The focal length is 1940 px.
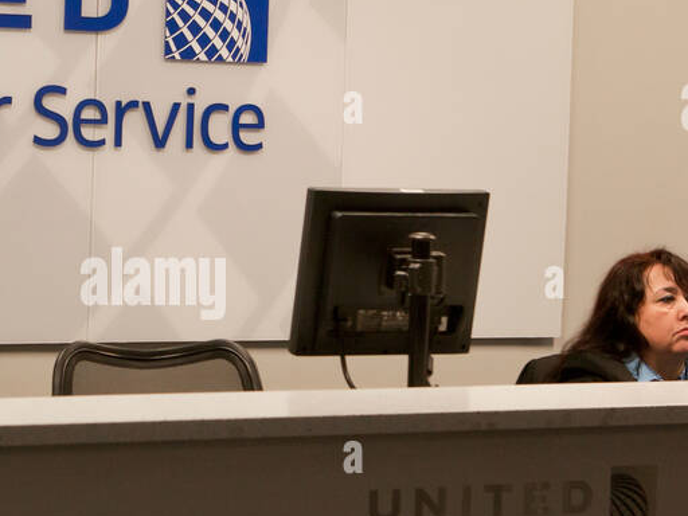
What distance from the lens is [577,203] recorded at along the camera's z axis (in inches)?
243

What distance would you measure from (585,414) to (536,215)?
10.3ft

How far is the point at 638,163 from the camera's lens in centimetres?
627

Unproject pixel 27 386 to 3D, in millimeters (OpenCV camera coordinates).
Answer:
(-879, 356, 5355)

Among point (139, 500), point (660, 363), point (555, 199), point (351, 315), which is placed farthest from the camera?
point (555, 199)

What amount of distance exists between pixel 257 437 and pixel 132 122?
2.86 m

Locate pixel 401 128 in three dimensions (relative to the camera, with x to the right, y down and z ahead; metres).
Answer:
(0.17, -0.38, 5.84)

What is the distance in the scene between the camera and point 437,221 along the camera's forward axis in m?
4.20

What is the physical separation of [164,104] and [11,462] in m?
3.04

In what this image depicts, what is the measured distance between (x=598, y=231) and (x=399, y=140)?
777mm

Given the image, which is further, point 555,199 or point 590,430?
point 555,199

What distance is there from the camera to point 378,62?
5808mm

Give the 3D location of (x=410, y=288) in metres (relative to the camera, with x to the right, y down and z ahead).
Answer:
(0.14, 0.06, 4.09)

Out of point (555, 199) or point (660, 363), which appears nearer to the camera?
point (660, 363)

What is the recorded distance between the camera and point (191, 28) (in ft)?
18.2

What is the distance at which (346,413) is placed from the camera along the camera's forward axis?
278 cm

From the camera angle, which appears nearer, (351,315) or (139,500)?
(139,500)

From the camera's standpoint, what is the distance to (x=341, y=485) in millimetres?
2800

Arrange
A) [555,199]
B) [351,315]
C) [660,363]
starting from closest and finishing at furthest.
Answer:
[351,315]
[660,363]
[555,199]

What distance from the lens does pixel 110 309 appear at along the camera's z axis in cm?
543

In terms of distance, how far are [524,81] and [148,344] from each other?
2.01m

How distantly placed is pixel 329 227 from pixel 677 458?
1185mm

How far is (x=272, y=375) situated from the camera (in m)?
5.66
